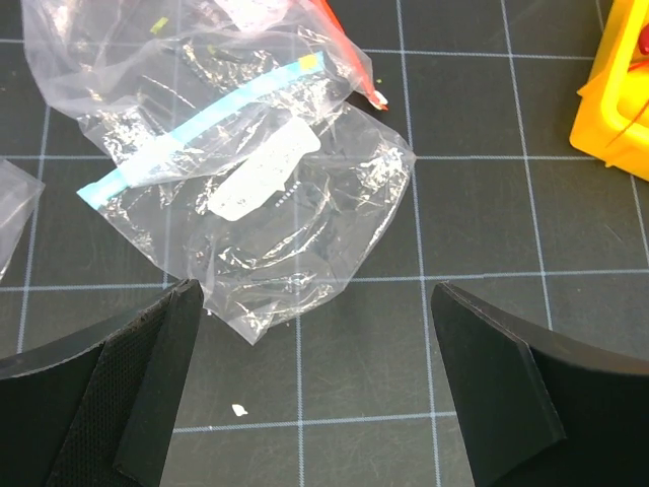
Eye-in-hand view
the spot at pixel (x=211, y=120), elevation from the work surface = 1.7 cm.
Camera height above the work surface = 32.2 cm.
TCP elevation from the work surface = 17.2 cm.
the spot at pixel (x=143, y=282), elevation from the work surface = 0.0 cm.
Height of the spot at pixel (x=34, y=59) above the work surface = 1.5 cm.
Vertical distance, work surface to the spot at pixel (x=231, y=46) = 2.5 cm.
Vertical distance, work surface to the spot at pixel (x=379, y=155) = 2.8 cm.
